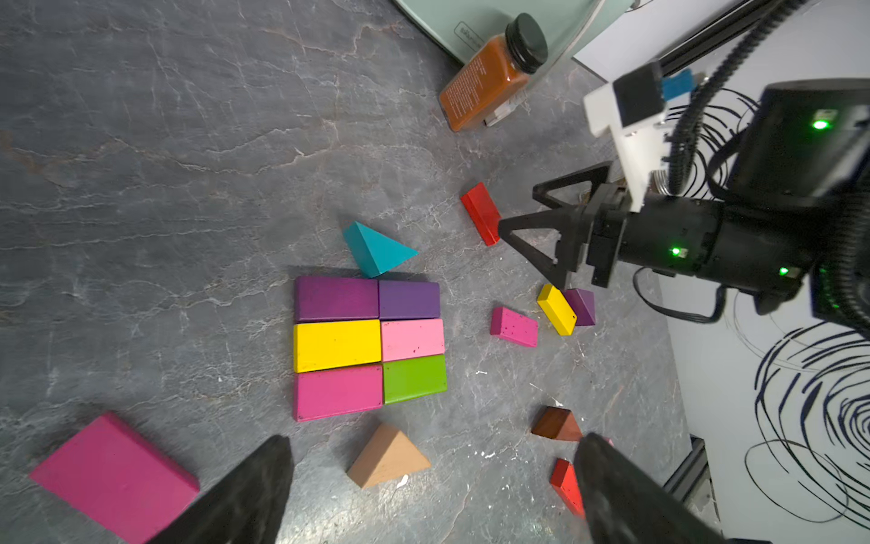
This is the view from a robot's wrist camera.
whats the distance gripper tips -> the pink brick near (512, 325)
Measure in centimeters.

Close to 24.6 cm.

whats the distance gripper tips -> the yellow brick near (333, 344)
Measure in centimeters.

Close to 13.8 cm.

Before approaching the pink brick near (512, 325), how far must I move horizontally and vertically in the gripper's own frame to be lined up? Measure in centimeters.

You'd move 8.7 cm right and 10.4 cm down.

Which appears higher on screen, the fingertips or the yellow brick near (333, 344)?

In the frame, the yellow brick near (333, 344) appears higher than the fingertips.

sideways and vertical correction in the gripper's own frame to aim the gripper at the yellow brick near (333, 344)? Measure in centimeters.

Shift 6.9 cm left and 5.0 cm down.

